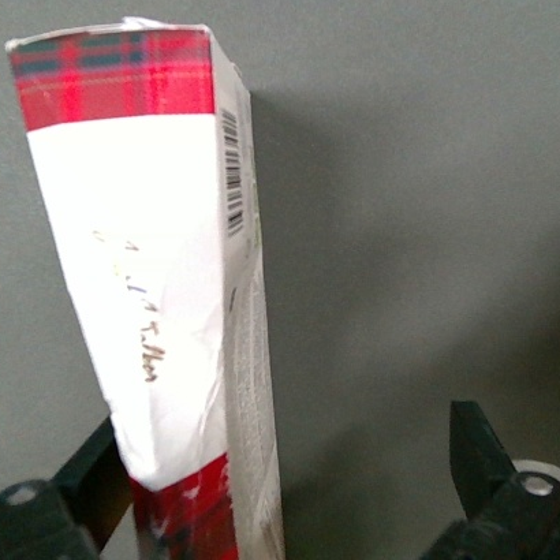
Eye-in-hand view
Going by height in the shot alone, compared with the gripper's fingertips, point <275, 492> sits lower.
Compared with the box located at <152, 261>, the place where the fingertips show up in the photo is lower.
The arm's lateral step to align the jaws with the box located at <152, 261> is 2cm to the left.
